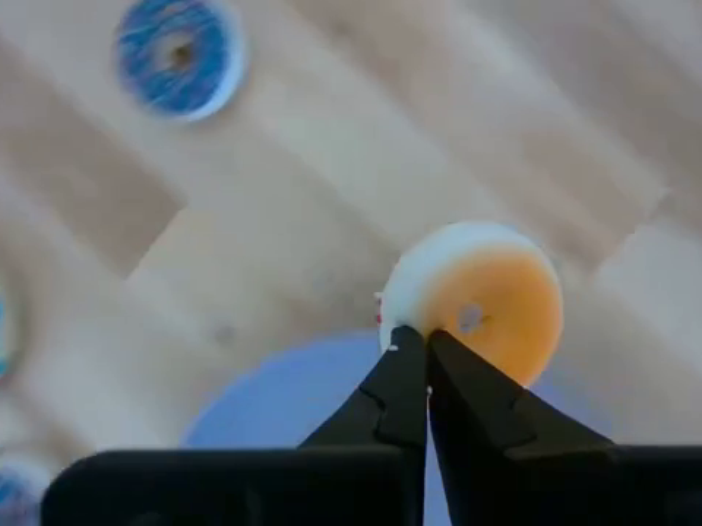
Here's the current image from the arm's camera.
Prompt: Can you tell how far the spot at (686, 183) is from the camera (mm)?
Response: 173 millimeters.

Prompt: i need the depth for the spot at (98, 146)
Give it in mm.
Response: 208 millimeters.

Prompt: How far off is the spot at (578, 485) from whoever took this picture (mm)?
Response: 40 millimeters.

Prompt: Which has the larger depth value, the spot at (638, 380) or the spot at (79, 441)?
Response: The spot at (79, 441).

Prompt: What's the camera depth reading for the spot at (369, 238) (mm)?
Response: 195 millimeters.

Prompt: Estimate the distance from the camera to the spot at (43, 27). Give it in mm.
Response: 205 millimeters.

